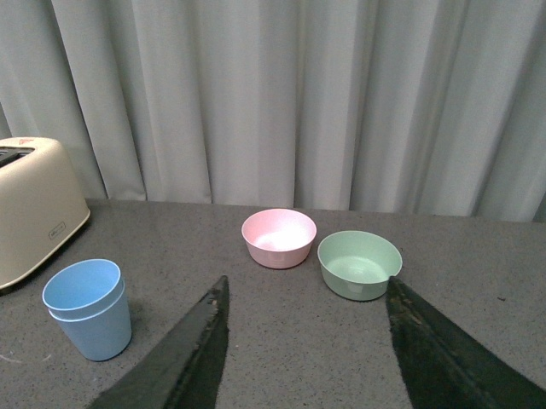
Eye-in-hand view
the point at <389, 193> range from camera: 26.7 in
the point at <500, 137> vs the point at <83, 328> closest: the point at <83, 328>
more distant of the point at <531, 65> / the point at <112, 174>: the point at <112, 174>
real distance the point at <525, 35> to the point at <531, 65>: 2.7 in
the point at <525, 35> range from camera: 19.9 in
camera depth of the point at <54, 227>: 21.7 in
